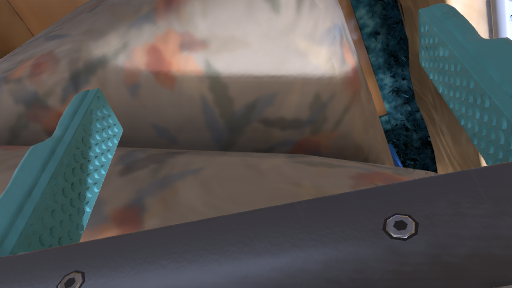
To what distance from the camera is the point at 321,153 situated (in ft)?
1.232

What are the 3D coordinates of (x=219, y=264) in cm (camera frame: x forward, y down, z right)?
(6.2, 1.8, -0.5)

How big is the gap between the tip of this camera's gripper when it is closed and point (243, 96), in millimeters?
194

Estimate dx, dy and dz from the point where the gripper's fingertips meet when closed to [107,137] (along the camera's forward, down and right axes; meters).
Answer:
(0.000, 0.022, -0.053)

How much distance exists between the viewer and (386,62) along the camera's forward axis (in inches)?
31.59

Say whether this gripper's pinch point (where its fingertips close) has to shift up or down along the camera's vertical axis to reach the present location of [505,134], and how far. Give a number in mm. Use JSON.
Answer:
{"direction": "down", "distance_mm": 22}

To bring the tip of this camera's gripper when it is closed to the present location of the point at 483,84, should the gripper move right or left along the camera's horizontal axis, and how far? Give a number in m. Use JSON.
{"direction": "right", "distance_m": 0.052}

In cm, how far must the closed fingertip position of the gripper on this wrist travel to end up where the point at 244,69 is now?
18.6

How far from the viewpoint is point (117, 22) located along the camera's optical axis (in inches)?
13.62

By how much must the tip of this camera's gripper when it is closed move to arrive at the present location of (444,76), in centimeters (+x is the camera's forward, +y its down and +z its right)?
(-2.9, 0.5, 5.4)

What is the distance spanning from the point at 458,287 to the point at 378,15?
0.773m

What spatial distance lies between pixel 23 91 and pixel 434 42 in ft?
1.109

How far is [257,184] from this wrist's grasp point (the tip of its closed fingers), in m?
0.140

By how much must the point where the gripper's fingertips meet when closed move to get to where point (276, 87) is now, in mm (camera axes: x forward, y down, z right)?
(191, -21, 16)

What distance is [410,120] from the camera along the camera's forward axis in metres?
0.866

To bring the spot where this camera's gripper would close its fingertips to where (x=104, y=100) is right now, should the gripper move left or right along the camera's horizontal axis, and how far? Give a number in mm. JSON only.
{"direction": "left", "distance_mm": 55}

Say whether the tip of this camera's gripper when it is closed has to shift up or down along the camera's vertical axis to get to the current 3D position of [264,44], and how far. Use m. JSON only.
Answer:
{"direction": "up", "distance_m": 0.051}

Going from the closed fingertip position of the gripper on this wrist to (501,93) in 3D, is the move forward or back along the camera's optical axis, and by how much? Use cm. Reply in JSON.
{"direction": "back", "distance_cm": 5.6}

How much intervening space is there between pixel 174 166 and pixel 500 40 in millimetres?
227

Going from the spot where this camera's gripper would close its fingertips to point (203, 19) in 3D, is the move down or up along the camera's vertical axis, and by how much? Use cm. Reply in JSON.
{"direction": "up", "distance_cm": 7.0}
